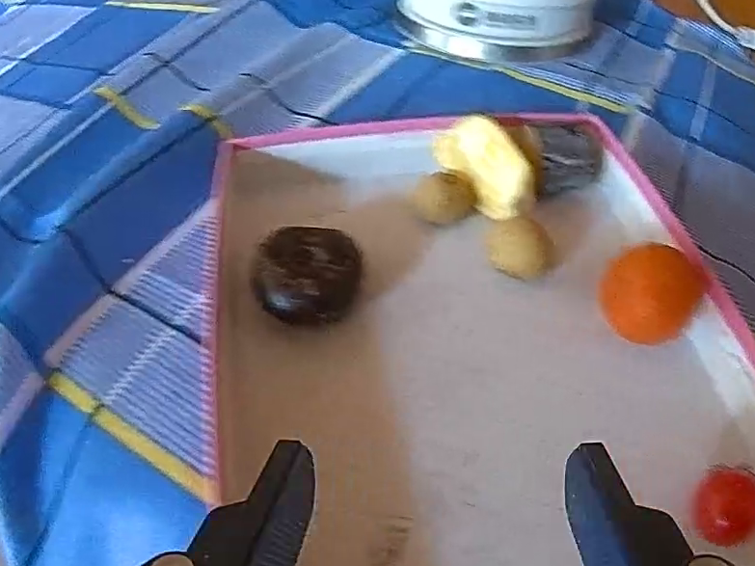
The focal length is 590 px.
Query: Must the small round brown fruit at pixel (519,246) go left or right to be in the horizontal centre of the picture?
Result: left
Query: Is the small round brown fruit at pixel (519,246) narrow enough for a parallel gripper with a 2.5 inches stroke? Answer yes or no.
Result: yes
